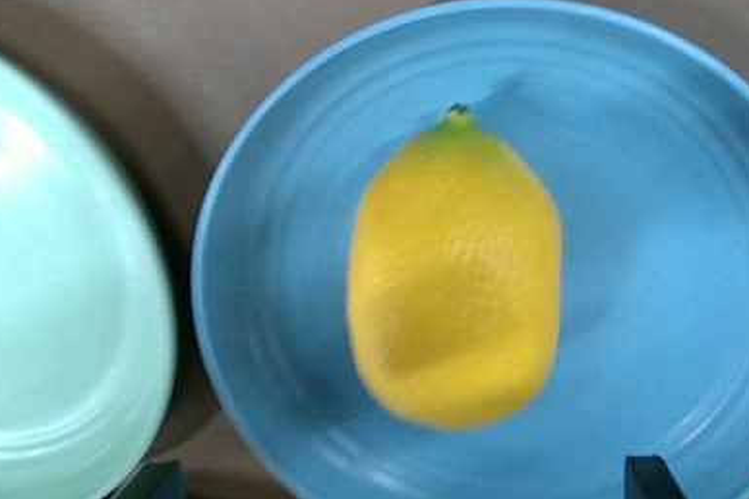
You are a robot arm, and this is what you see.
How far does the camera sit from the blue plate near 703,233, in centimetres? 22.6 centimetres
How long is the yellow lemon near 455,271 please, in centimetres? 9.0 centimetres
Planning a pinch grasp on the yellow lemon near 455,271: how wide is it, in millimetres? 57 millimetres
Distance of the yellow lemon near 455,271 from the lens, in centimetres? 19.0 centimetres
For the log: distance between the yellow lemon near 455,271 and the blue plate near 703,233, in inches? 3.3 inches
